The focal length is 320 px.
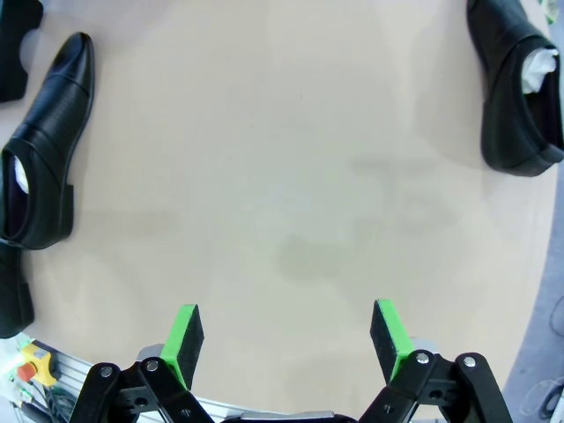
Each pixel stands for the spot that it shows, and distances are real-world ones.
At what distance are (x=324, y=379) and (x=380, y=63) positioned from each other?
1.180 ft

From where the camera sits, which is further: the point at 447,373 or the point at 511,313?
the point at 511,313

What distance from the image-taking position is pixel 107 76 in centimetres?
32.9

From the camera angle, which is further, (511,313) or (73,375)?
(73,375)

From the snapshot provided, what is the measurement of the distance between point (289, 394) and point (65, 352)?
34.2 centimetres

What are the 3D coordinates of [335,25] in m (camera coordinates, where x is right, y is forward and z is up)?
(0.058, 0.300, 0.207)

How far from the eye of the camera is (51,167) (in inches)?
11.37

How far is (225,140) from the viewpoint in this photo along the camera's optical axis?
32.5 centimetres

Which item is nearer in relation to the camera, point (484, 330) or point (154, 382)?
point (154, 382)

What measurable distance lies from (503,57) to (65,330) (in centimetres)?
63.6

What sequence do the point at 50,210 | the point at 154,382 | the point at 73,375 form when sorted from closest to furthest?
the point at 154,382 < the point at 50,210 < the point at 73,375

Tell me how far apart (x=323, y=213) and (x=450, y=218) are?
139 mm

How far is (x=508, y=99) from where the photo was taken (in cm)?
22.9

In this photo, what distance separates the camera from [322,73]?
12.13 inches

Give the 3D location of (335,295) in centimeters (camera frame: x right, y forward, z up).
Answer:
(5.8, 33.2, -8.4)

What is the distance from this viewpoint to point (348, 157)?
315mm

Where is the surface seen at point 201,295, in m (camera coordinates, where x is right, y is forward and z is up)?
(-0.090, 0.346, -0.088)

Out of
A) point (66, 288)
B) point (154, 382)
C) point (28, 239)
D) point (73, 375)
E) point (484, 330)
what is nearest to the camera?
point (154, 382)

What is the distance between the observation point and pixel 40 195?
0.28m

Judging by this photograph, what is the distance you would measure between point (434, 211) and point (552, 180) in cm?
17.9

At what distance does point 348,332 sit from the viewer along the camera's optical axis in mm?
335

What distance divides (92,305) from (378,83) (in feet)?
1.44

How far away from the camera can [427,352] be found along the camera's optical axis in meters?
0.09
